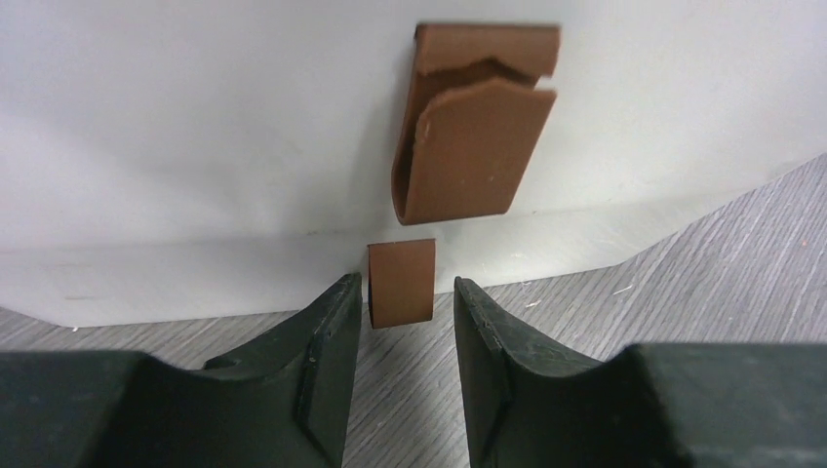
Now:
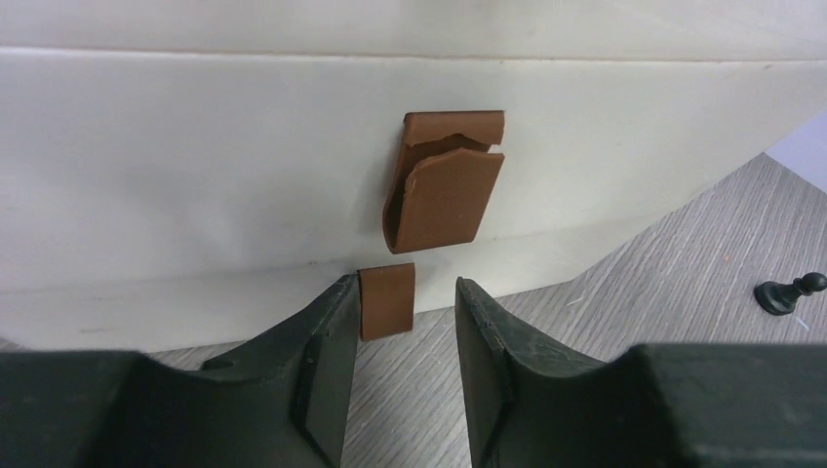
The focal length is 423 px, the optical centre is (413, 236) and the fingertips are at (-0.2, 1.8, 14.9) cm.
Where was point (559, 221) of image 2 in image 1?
[613, 195]
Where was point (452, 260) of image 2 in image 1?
[479, 237]
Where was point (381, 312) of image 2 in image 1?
[394, 297]
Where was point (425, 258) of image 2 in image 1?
[447, 233]
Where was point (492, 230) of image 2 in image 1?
[530, 201]
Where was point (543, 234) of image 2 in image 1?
[592, 210]
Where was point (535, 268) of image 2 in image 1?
[580, 249]
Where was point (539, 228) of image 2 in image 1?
[589, 202]
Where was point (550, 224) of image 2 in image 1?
[602, 198]
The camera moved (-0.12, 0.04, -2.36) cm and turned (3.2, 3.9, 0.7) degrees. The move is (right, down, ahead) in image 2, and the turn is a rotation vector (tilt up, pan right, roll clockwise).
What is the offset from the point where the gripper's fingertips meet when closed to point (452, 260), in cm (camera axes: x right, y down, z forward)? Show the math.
Match in image 1: (479, 237)
Lens distortion: small
Corrected for the turn = (479, 237) rotated by (-3.2, -3.9, -0.7) degrees = (450, 260)
Disparity in x = 450 - 452 = -2 px, too small to triangulate
Estimated depth ≈ 15.3 cm
Right of the camera = (x - centre x) * depth / focal length = (452 - 413) * 15.3 / 423 = 1.4 cm
Down from the camera = (y - centre y) * depth / focal length = (260 - 236) * 15.3 / 423 = 0.9 cm
From the fingertips = (right, down, depth) - fingertips = (1.4, 0.9, 15.3) - (-0.2, 1.8, 14.9) = (1.6, -0.9, 0.4) cm
Between the fingers? maybe
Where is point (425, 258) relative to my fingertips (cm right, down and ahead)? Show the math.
Match in image 1: (447, 233)
Lens distortion: small
Corrected for the turn = (447, 233) rotated by (-3.2, -3.9, -0.7) degrees = (418, 256)
Disparity in x = 418 - 425 = -7 px, too small to triangulate
Estimated depth ≈ 14.5 cm
Right of the camera = (x - centre x) * depth / focal length = (425 - 413) * 14.5 / 423 = 0.4 cm
Down from the camera = (y - centre y) * depth / focal length = (258 - 236) * 14.5 / 423 = 0.8 cm
From the fingertips = (right, down, depth) - fingertips = (0.4, 0.8, 14.5) - (-0.2, 1.8, 14.9) = (0.6, -1.0, -0.4) cm
Between the fingers? maybe
